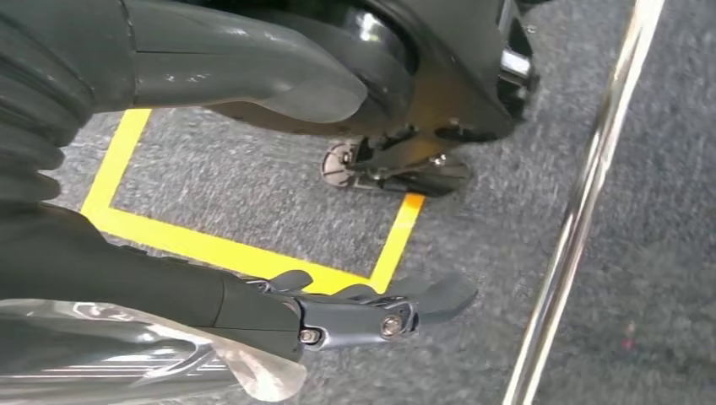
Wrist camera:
Checking: how far is point (x=433, y=206) from my camera right now? (Unit: cm)
76.2 centimeters
camera to point (x=296, y=251) distance pls
(Unit: cm)
79.1 centimeters
Give me the depth of point (x=423, y=206). (Unit: cm)
76.5 centimeters
